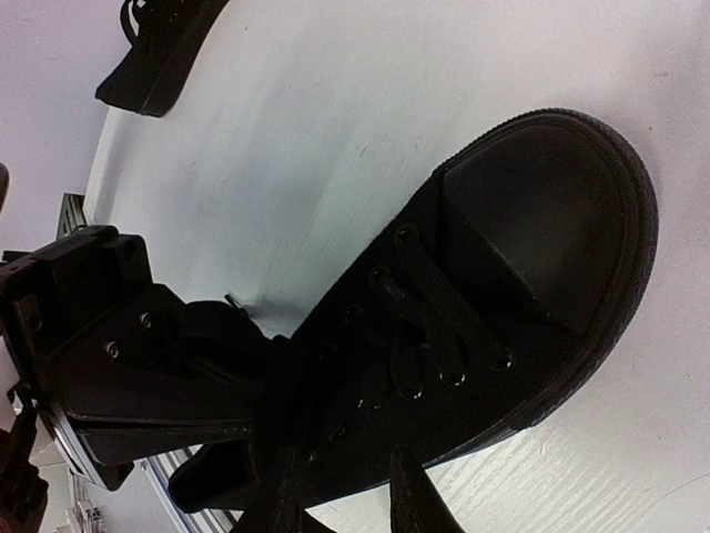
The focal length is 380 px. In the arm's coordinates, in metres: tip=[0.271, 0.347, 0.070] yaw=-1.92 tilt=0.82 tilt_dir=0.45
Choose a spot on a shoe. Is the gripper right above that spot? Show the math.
Shoe: pixel (499, 289)
Where the gripper would land: (415, 423)
Offset right in the picture ≈ 0.030 m
Offset up in the picture ≈ 0.045 m
Picture right, in the arm's axes = (cos(yaw), sin(yaw)) = (cos(-1.92), sin(-1.92)) = (-0.342, -0.940)
Picture up, in the arm's axes = (-sin(yaw), cos(yaw)) = (0.940, -0.342)
Move = offset right × picture right + offset up × picture up = 0.030 × (-0.342, -0.940) + 0.045 × (0.940, -0.342) = (0.032, -0.044) m
Goal = tip + move = (0.271, 0.347) + (0.032, -0.044) = (0.303, 0.303) m
Length of the move = √(0.032² + (-0.044)²) = 0.054 m
Lined up (within 0.02 m)? 0.054 ≥ 0.02, so no
